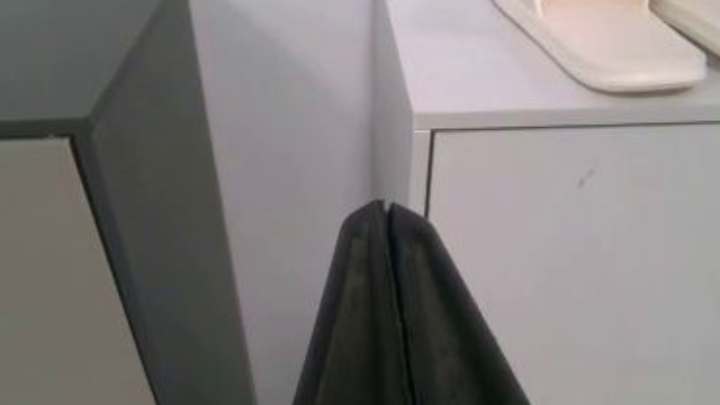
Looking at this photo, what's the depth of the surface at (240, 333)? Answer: 28.0 in
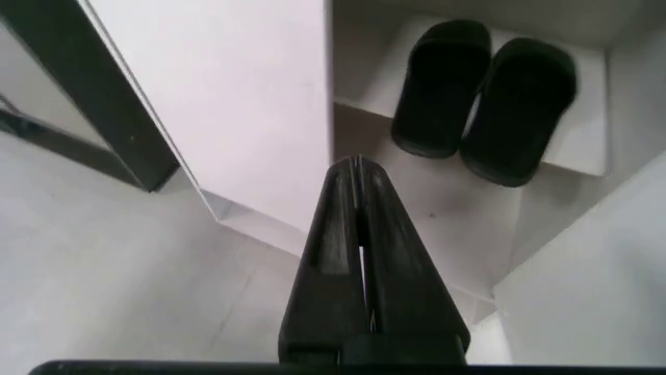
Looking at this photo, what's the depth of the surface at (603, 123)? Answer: 12.5 in
